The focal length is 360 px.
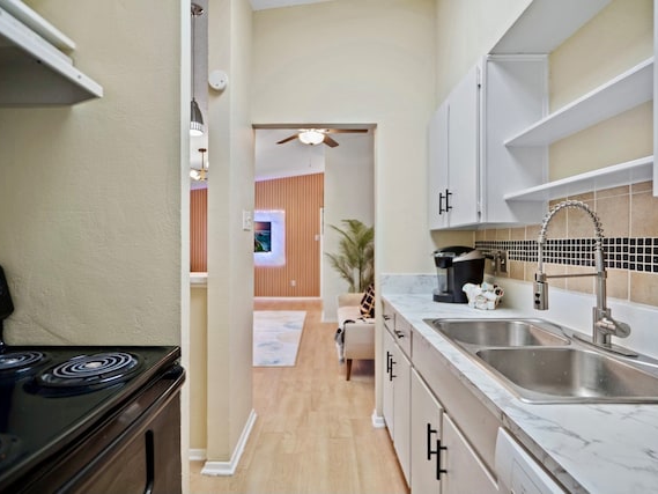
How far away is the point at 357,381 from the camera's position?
334 centimetres

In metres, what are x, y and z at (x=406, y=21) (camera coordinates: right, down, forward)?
(0.54, -1.59, 2.55)

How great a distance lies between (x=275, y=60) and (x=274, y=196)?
6317mm

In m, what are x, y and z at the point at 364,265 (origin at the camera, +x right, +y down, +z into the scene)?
(0.59, 0.30, 5.91)

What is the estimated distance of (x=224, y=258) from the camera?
198cm

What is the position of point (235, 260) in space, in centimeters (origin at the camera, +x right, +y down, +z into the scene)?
(-54, 8, 207)

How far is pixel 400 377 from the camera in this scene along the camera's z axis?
190 centimetres

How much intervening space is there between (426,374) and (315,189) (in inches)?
299

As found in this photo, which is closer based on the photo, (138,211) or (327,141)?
(138,211)

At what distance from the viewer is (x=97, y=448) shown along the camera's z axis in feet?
2.03

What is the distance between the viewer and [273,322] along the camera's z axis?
6033 millimetres

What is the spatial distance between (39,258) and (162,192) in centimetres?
41

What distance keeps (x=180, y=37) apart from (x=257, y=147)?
4889 mm

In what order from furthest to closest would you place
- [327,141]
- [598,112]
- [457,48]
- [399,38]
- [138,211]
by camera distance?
[327,141] > [399,38] > [457,48] > [598,112] > [138,211]

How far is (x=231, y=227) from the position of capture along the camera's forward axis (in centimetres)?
200

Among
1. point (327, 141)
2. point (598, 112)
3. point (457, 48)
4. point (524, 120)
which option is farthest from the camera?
point (327, 141)

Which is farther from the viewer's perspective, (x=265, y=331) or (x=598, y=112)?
(x=265, y=331)

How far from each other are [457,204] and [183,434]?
1.68 metres

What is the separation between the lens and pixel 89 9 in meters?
1.07

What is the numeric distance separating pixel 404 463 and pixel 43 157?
1.98 metres

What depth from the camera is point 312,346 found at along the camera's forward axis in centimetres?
455

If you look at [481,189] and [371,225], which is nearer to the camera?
[481,189]

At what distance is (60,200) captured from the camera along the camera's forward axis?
1051mm
